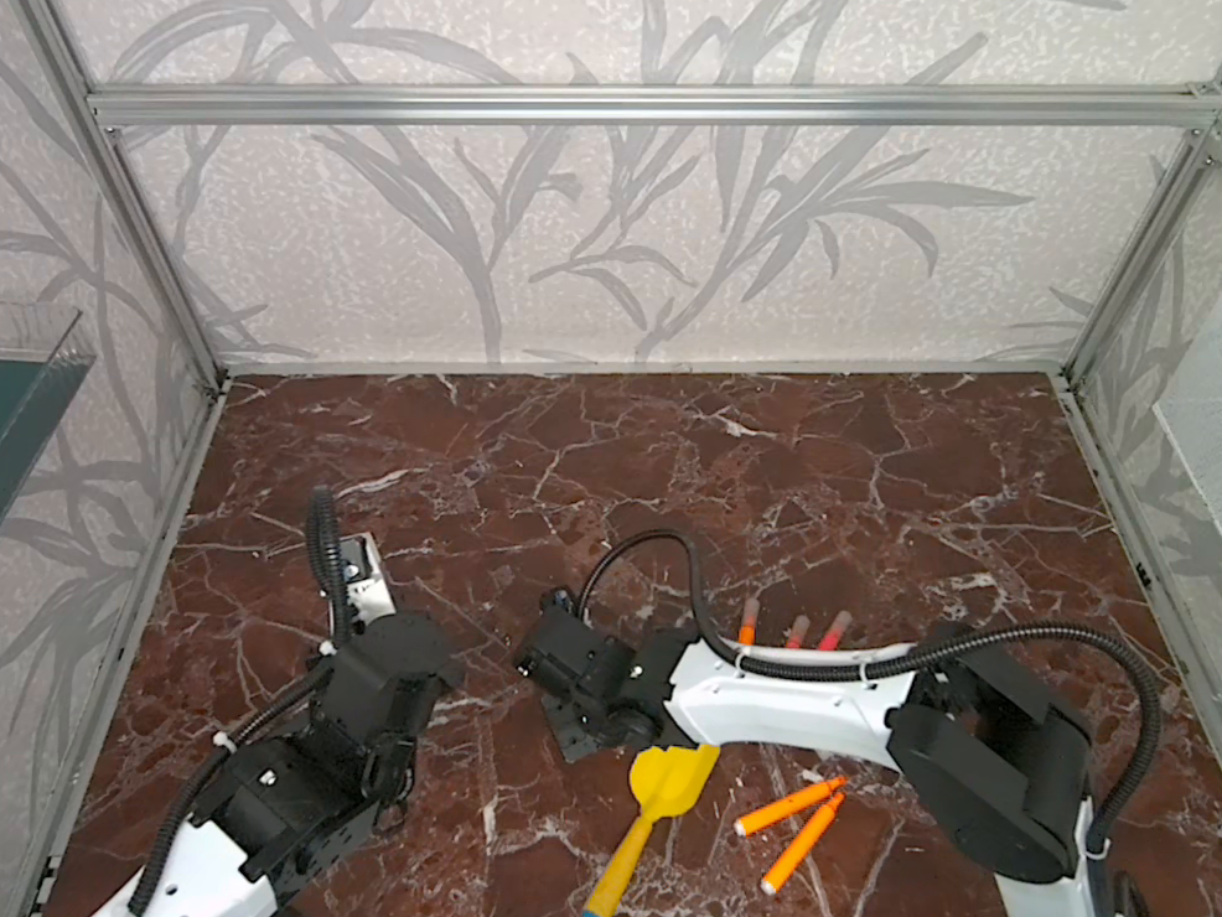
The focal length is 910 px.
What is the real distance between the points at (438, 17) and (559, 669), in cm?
65.3
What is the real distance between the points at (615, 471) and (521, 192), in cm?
35.3
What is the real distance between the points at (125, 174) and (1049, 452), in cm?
115.1
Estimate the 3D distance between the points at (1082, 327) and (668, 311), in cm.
55.6
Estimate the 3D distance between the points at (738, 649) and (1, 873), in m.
0.745
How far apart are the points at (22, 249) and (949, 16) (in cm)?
95.4
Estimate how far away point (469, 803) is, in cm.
87.5
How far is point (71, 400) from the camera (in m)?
0.769
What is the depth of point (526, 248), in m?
1.140
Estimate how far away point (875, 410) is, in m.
1.199
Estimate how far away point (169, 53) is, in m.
0.941
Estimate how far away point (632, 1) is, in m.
0.910
